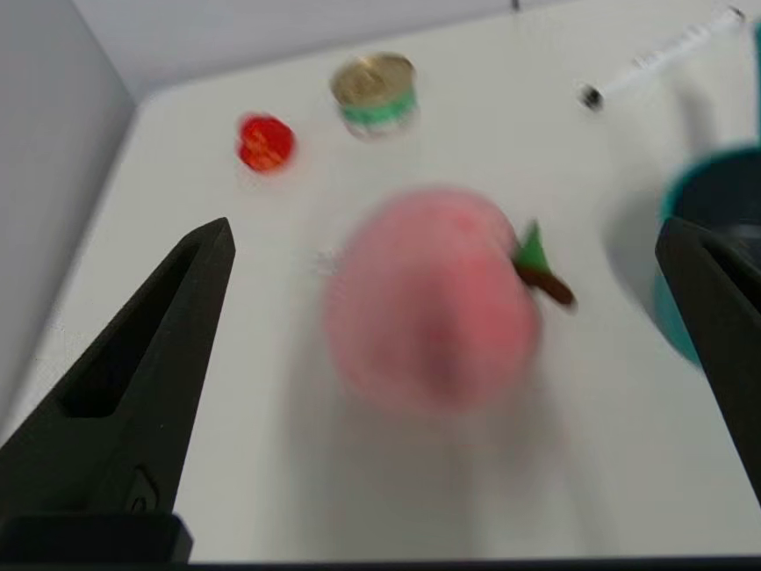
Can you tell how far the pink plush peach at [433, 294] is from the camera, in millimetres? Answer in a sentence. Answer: The z-distance from the camera to the pink plush peach at [433, 294] is 232 mm.
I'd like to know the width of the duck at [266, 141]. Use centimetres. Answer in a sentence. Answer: The duck at [266, 141] has a width of 4.2 cm.
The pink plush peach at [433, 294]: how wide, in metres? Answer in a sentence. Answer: To fit around the pink plush peach at [433, 294], the fingers should spread 0.090 m.
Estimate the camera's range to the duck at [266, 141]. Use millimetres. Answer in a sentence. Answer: Along the camera's viewing axis, the duck at [266, 141] is 426 mm out.
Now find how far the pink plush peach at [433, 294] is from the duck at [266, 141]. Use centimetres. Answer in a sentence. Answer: As the crow flies, the duck at [266, 141] to the pink plush peach at [433, 294] is 25.0 cm.
